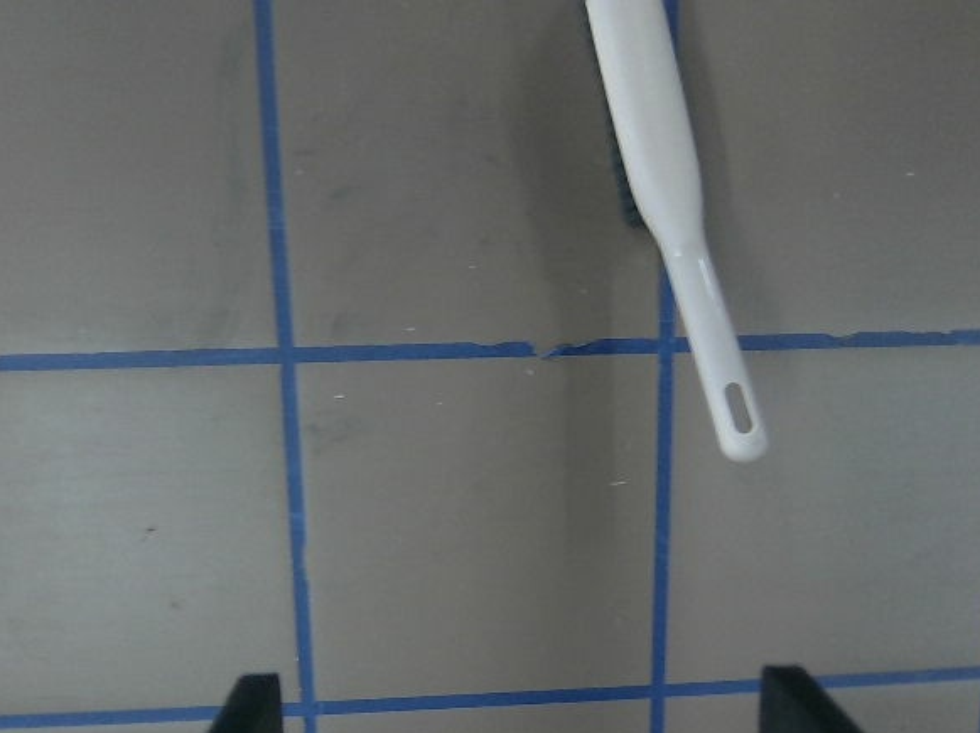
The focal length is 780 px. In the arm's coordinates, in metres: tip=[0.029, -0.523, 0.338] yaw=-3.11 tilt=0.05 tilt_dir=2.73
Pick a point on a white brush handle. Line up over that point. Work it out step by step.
White brush handle: at (630, 29)
Going straight down, the gripper lands at: (454, 434)
Gap right in the picture ≈ 0.095 m
Gap up in the picture ≈ 0.226 m
Picture right, in the arm's axes = (cos(yaw), sin(yaw)) = (cos(-3.11), sin(-3.11)) = (-1.000, -0.032)
Picture up, in the arm's axes = (-sin(yaw), cos(yaw)) = (0.032, -1.000)
Move = gap right × picture right + gap up × picture up = 0.095 × (-1.000, -0.032) + 0.226 × (0.032, -1.000) = (-0.088, -0.229) m
New position = tip + move = (0.029, -0.523) + (-0.088, -0.229) = (-0.059, -0.752) m
Distance to move = √((-0.088)² + (-0.229)²) = 0.245 m
Lined up to begin with (within 0.02 m)? 0.245 ≥ 0.02, so no
